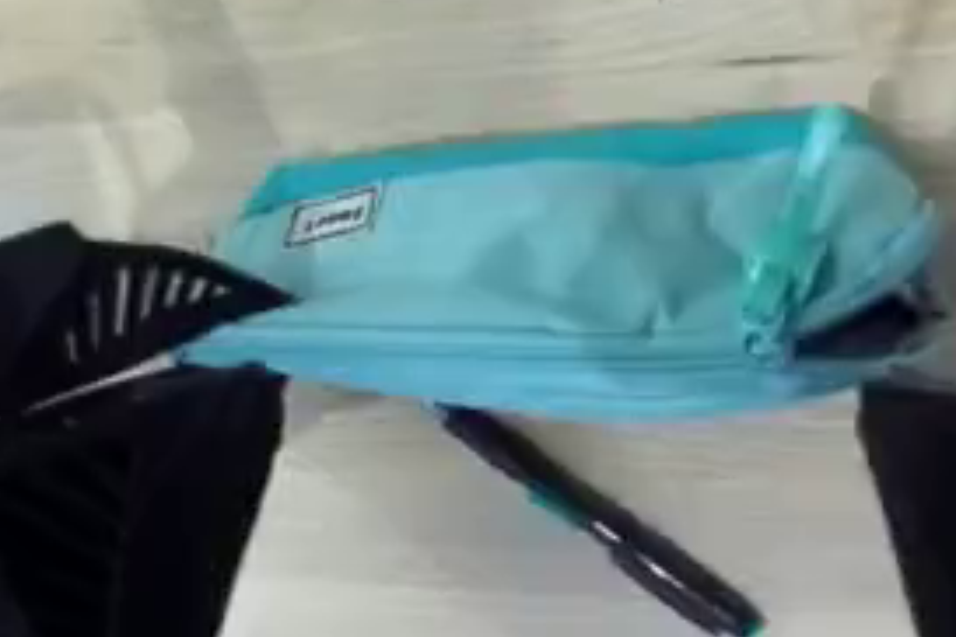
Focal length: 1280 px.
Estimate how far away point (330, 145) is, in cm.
45.7
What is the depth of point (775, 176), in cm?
36.0
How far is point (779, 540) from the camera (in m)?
0.425
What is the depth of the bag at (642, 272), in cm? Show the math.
Real size ~ 18.3 cm
Opposite edges: (277, 308), (932, 244)
Apparent size = sqrt((932 - 277)**2 + (308 - 244)**2) = 658 px
Distance from the camera = focal length * real size / apparent size = 1280 * 18.3 / 658 = 35.6 cm
